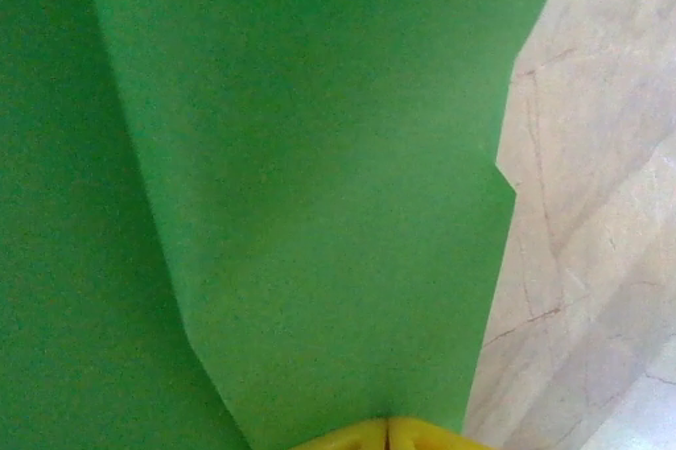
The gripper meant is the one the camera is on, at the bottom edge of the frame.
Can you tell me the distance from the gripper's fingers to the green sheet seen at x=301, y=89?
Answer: 0.064m
